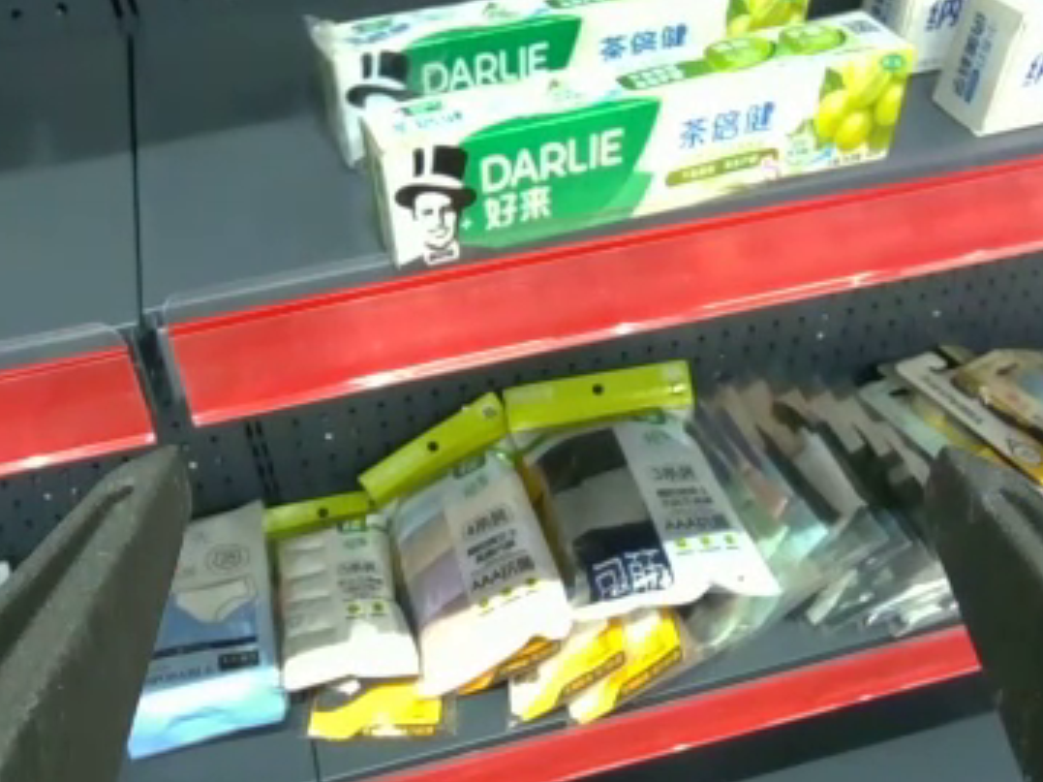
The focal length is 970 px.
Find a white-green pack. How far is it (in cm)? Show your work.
Pixel: (498, 39)
Endpoints: (326, 93), (720, 39)
Size in pixels = sqrt((720 - 326)^2 + (93 - 39)^2) = 398 px
Real size: about 18.3 cm
Depth = focal length * real size / size in pixels = 970 * 18.3 / 398 = 44.6 cm
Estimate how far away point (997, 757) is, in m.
1.052
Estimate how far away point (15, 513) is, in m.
0.795
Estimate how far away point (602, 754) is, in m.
0.704
